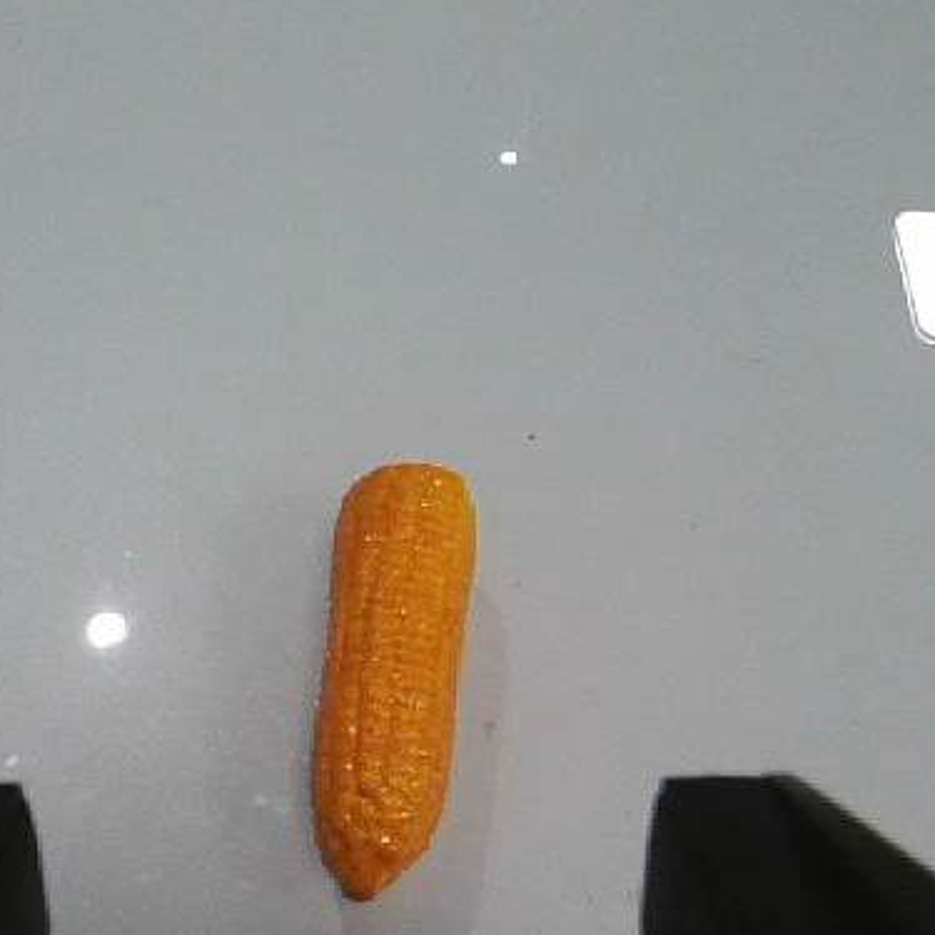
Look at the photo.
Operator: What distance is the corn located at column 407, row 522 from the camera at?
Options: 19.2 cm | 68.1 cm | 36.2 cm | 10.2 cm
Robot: 36.2 cm
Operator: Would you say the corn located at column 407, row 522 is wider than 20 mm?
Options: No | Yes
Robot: Yes
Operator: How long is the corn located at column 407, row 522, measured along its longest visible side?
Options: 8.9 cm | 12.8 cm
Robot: 12.8 cm
